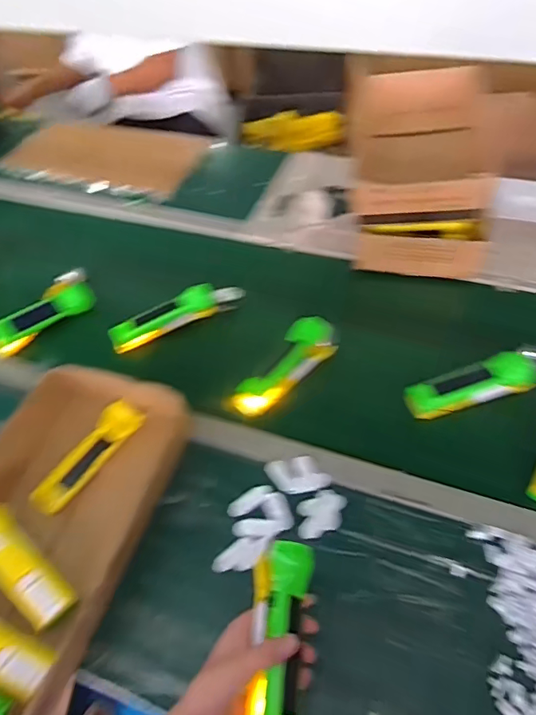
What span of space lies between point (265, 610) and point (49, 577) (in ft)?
0.889

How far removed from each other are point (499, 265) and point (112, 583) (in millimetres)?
796

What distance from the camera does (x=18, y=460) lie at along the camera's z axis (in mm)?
647

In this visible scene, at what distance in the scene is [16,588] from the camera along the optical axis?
54.6 centimetres

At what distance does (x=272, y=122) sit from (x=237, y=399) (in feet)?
5.074

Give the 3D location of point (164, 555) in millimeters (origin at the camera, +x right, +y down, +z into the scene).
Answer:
(-125, 240, 586)

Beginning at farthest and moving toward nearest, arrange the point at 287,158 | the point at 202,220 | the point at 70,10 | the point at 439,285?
the point at 70,10
the point at 287,158
the point at 202,220
the point at 439,285

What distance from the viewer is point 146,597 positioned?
0.561m

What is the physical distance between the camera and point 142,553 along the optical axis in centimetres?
58.4

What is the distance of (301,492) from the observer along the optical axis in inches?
24.28

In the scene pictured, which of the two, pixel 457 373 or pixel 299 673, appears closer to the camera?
pixel 299 673

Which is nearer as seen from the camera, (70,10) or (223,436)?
(223,436)

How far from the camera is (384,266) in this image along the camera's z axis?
0.885 meters

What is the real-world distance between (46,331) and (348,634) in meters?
0.699

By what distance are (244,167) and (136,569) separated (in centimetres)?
91.9

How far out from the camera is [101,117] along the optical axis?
5.745 ft

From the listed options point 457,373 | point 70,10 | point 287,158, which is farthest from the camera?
point 70,10

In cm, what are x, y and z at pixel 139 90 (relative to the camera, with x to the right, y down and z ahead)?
(-43.0, -89.3, 166.7)

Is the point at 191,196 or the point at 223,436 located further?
the point at 191,196

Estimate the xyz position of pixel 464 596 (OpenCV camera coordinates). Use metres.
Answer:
(0.217, 0.263, 0.517)

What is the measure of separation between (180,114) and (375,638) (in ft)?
5.557

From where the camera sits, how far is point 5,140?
138.2 centimetres

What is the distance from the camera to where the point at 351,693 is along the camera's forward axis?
507mm
